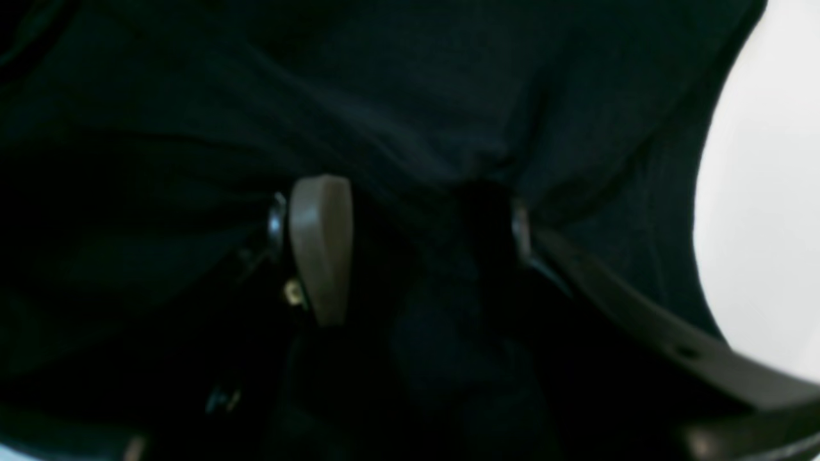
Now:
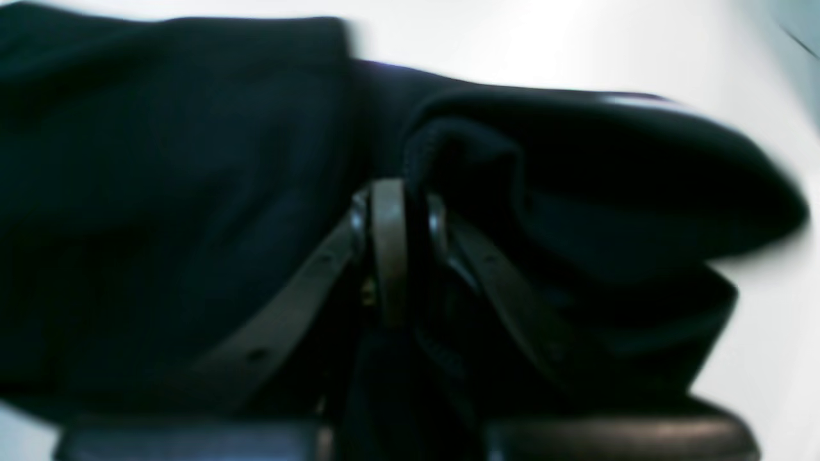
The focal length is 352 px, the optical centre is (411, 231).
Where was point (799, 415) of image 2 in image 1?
out of view
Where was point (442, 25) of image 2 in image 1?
out of view
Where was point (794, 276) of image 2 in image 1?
out of view
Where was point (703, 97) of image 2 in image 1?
out of view
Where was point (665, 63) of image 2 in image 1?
out of view
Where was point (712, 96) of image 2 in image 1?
out of view
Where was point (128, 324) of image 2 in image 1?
out of view
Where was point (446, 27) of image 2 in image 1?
out of view
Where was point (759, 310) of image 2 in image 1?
out of view
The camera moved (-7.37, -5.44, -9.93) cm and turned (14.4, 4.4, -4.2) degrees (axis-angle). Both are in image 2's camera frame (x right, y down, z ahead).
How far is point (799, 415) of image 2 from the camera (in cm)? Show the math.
Same point in image 1: out of view, so can't triangulate
Estimated depth ≈ 23.5 cm
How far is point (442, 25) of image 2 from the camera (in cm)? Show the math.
Same point in image 1: out of view, so can't triangulate
Estimated depth ≈ 22.4 cm
